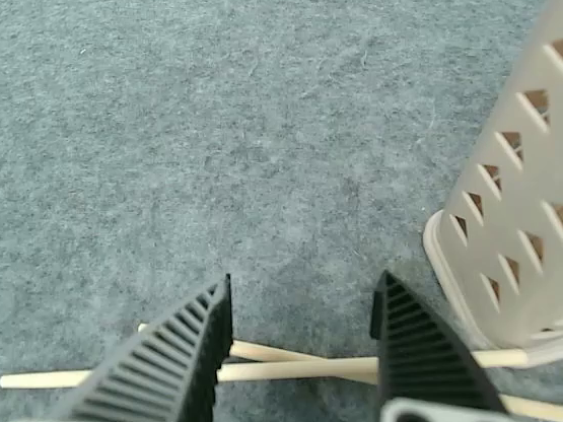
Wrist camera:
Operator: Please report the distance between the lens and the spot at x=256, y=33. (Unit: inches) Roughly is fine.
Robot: 9 in
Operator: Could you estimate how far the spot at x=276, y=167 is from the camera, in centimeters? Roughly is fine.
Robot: 21 cm
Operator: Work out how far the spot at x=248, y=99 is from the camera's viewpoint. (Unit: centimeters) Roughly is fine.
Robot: 22 cm
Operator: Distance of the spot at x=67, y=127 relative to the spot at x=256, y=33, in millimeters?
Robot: 104 mm
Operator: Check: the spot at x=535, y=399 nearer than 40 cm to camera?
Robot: yes
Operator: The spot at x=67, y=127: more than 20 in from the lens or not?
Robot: no
